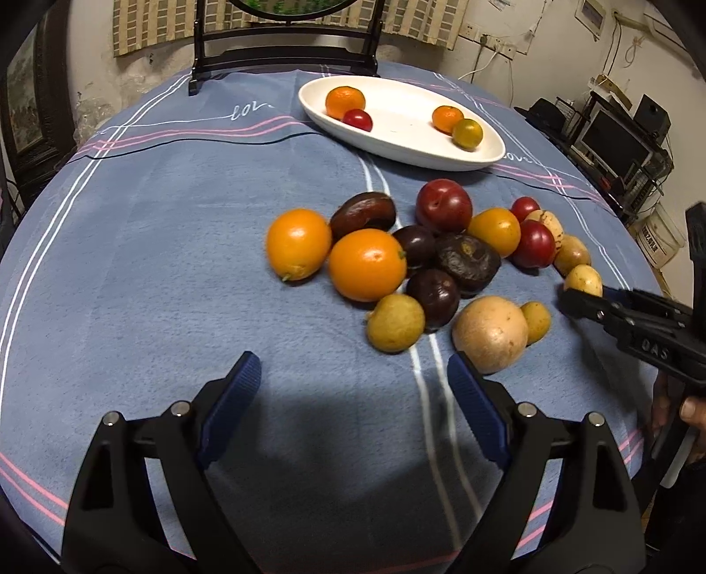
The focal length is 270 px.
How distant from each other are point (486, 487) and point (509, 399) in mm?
61

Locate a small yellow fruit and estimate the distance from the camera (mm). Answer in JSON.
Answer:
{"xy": [396, 322], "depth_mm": 120}

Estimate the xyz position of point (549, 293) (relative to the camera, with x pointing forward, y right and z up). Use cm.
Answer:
(17.7, 15.8, -1.1)

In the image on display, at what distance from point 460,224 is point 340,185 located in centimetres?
9.5

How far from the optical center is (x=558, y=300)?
175 mm

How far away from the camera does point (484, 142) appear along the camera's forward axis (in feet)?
0.947

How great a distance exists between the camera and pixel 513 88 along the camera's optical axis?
0.970 metres

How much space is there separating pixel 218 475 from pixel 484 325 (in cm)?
14.2

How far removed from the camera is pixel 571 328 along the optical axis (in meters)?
0.159

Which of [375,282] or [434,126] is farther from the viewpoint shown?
[434,126]

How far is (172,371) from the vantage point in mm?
106

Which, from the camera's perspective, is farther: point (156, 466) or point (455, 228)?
point (455, 228)

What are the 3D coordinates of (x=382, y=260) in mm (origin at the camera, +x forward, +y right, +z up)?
(127, 14, 9)

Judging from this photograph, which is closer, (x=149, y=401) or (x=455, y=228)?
(x=149, y=401)

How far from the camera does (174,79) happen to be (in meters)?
0.347

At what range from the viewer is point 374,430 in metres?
0.109

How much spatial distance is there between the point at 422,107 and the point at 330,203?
0.281m

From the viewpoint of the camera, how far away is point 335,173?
20.9 centimetres
